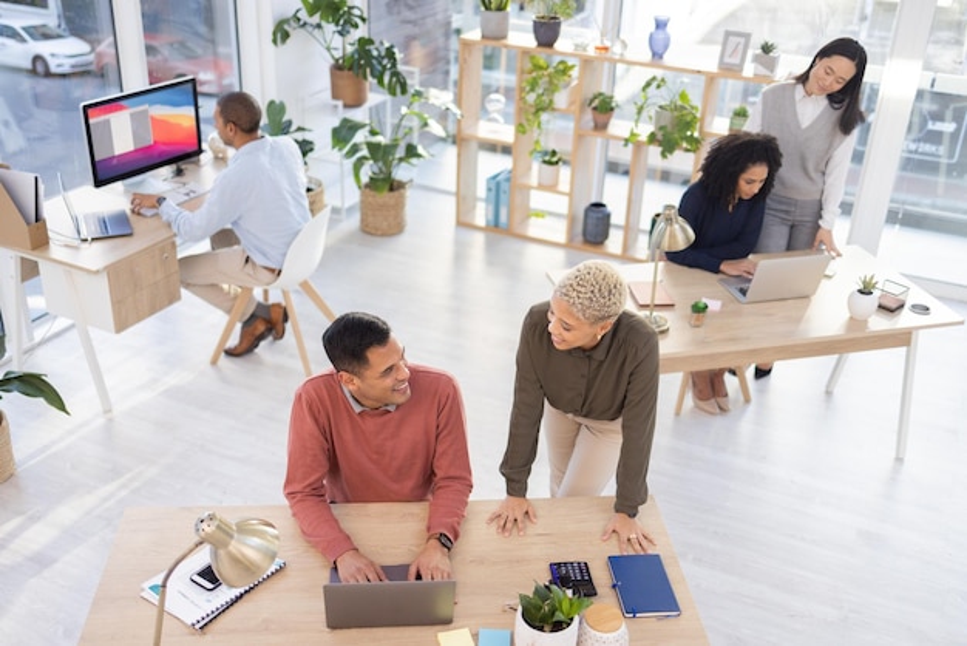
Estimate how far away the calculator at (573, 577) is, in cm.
227.0
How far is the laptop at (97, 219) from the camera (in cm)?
402.7
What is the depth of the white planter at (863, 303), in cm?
361.5
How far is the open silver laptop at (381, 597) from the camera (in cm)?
208.0
